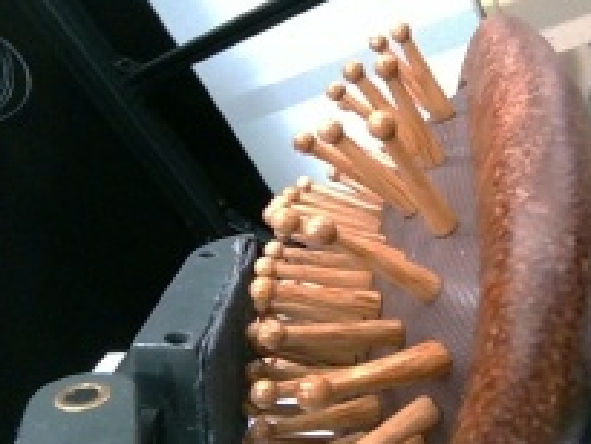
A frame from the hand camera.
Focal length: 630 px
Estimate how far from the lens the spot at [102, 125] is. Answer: About 58.5 in
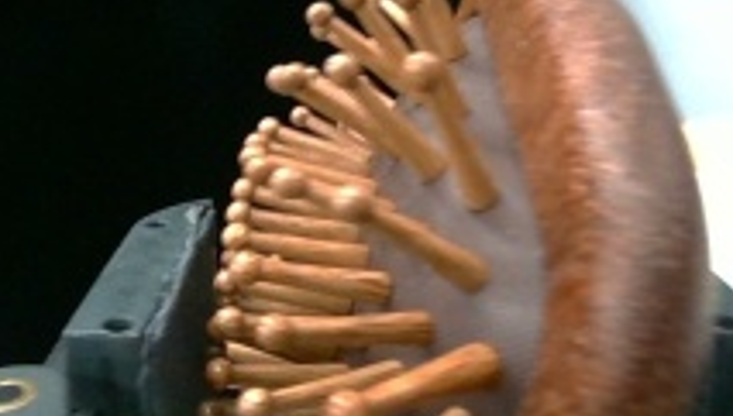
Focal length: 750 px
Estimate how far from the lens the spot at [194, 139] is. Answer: About 52.6 in
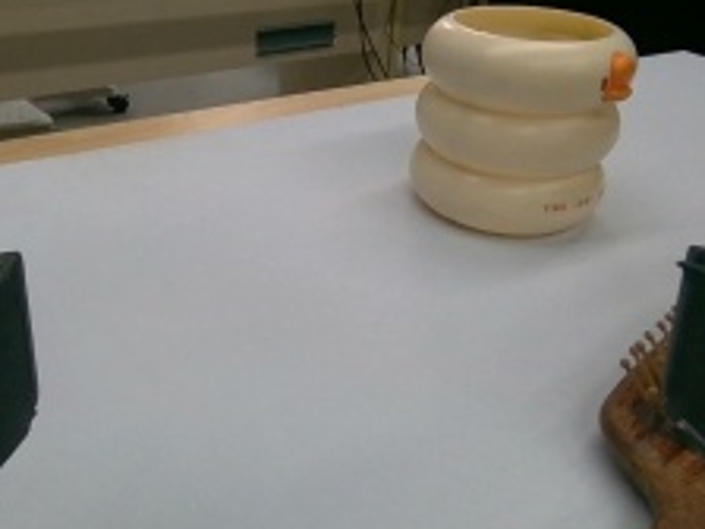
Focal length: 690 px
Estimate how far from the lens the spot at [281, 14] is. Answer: About 61.6 in
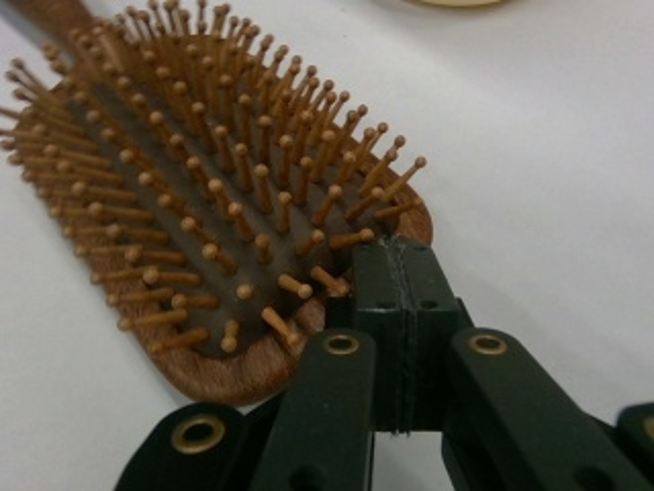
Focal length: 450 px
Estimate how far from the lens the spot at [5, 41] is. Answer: About 7.5 in
